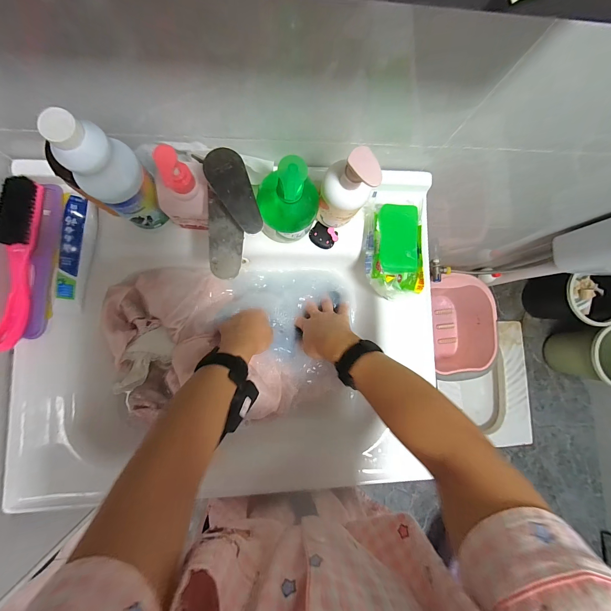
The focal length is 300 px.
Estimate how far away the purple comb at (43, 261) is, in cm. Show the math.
Edge pixels: (54, 185), (34, 339)
True span: about 21.6 cm
Span in the image = sqrt((54 - 34)^2 + (339 - 185)^2) = 155 px
Depth = focal length * true span / span in the image = 300 * 21.6 / 155 = 41.8 cm
